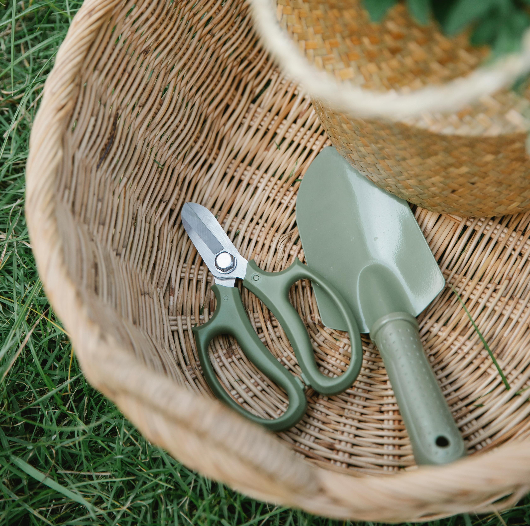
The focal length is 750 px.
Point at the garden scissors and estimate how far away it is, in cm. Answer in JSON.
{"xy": [279, 307], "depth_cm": 61.0}
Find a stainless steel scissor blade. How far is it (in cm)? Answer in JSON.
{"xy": [213, 244], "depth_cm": 63.6}
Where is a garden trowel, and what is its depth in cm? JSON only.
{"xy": [379, 288], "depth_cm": 60.2}
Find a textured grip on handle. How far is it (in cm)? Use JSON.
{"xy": [416, 391], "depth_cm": 54.0}
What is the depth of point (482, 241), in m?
0.639
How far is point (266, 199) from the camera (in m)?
0.682
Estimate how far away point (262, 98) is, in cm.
70.3
